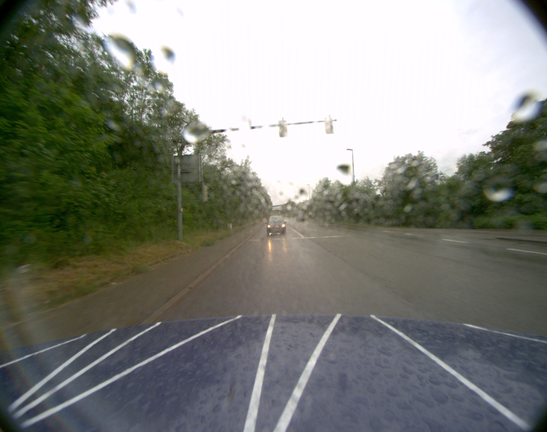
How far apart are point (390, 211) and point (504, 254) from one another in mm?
18739

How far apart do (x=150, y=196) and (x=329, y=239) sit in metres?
10.5

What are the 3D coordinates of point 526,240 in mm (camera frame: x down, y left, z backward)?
(1062, -12137, -9245)

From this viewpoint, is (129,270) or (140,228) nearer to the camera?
(129,270)

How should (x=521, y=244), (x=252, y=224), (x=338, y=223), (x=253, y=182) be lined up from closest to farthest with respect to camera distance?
(x=521, y=244) < (x=338, y=223) < (x=252, y=224) < (x=253, y=182)

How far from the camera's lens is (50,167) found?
15.4 feet

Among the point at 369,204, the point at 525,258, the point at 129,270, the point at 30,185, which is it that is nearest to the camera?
the point at 30,185

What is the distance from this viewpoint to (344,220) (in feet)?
97.6

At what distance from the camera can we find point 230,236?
50.6 feet

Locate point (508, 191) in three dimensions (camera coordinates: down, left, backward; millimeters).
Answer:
(-2980, -26373, -21704)

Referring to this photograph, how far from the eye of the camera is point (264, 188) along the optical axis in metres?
78.0

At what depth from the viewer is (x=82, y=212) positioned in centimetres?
527

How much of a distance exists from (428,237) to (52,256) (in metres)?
16.5

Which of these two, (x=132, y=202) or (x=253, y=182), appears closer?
(x=132, y=202)

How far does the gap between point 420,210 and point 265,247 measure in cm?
2354

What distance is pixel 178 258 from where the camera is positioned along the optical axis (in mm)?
8009

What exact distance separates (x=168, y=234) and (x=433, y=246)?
12884 mm

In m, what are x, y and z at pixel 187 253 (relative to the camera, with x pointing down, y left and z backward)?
(1.63, 4.04, -8.93)

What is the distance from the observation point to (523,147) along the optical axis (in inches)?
696

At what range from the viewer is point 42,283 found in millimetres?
4019

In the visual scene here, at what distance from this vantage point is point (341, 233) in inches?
628

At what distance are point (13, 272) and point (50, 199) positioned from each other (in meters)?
1.58

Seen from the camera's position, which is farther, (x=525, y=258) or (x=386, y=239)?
(x=386, y=239)
